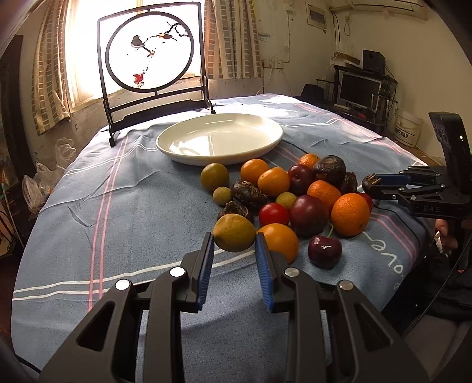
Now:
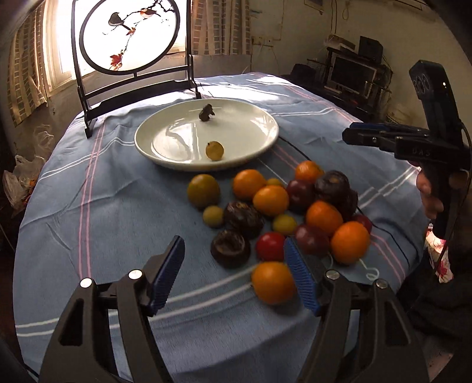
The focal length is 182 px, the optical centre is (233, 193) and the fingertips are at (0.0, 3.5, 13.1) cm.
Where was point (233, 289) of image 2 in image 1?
[237, 255]
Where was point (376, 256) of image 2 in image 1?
[381, 230]
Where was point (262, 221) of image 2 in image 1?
[264, 196]
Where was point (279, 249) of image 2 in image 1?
[280, 217]
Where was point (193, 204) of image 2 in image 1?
[205, 188]
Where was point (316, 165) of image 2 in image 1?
[316, 156]
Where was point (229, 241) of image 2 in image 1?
[234, 210]
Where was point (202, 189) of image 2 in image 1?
[213, 173]
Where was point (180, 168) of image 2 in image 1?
[195, 162]
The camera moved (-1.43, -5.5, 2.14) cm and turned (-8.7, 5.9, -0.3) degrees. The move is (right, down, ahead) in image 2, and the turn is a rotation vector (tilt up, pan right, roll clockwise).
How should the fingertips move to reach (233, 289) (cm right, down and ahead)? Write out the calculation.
Match in image 1: (237, 255)
Lens distortion: too large to triangulate
Estimated depth ≈ 14.9 cm
Right of the camera ≈ 0.0 cm
Down from the camera ≈ 8.8 cm
From the fingertips = (right, down, depth) − fingertips = (0.0, 8.8, 14.9) − (0.0, 3.5, 13.1) = (0.0, 5.3, 1.8) cm
Between the fingers? no
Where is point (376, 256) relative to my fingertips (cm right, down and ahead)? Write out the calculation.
Match in image 1: (381, 230)
Lens distortion: too large to triangulate
Estimated depth ≈ 15.2 cm
Right of the camera ≈ 16.5 cm
Down from the camera ≈ 7.2 cm
From the fingertips = (right, down, depth) − fingertips = (16.5, 7.2, 15.2) − (0.0, 3.5, 13.1) = (16.5, 3.7, 2.1) cm
Between the fingers? no
